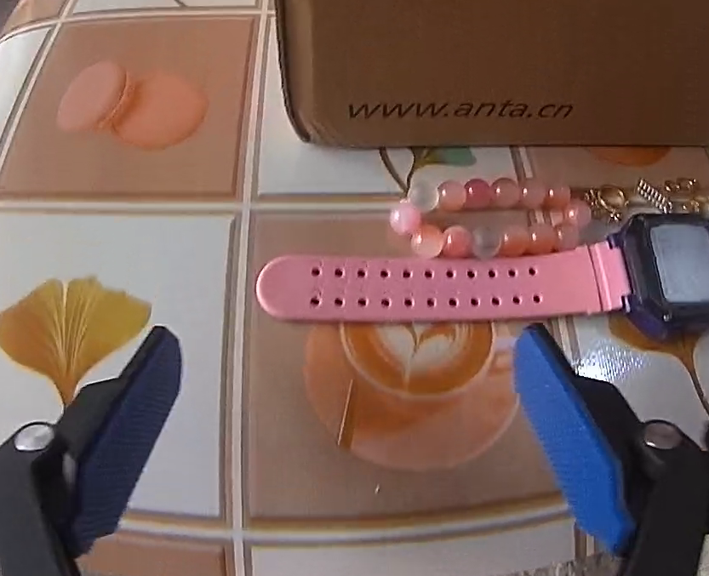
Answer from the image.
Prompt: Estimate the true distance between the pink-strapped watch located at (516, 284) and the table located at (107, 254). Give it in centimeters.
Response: 13.5 centimetres

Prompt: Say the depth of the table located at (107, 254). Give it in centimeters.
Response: 16.1 centimetres

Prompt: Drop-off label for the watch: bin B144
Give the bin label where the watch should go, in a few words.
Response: Bin B144

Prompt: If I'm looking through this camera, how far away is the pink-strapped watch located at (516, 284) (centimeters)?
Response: 16.4 centimetres

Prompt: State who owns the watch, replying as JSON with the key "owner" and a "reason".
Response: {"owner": null, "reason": "The photo can't show who owns the watch."}

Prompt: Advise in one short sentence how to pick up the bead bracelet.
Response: Grip it gently by a few beads and lift slowly so the string isn't strained.

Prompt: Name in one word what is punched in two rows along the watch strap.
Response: Holes

